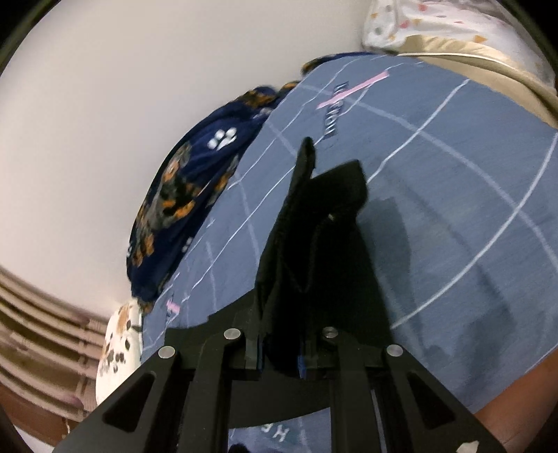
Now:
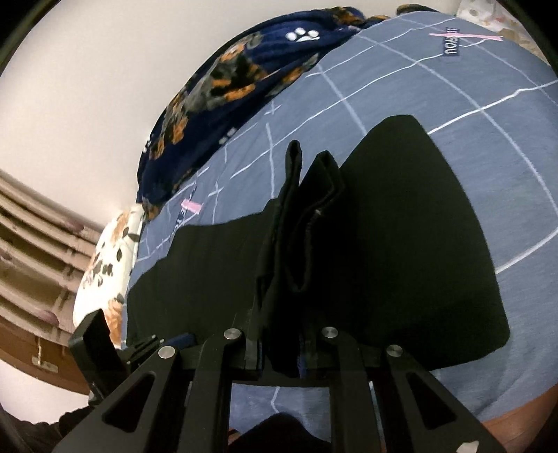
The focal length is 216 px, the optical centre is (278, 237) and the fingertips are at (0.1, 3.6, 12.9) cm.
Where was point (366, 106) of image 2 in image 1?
[262, 226]
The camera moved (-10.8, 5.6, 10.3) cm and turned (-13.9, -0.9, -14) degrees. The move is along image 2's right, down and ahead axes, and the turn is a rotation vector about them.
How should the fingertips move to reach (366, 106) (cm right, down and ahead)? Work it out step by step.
Match in image 1: (262, 226)
Lens distortion: too large to triangulate
Depth by eye ≈ 19.9 cm
Right of the camera ≈ 10.2 cm
Down from the camera ≈ -15.0 cm
From the fingertips = (right, down, depth) − fingertips = (10.2, -15.0, 19.9) − (0.1, 3.6, 12.9) = (10.1, -18.6, 7.0) cm
Is that point where the fingertips would close? no
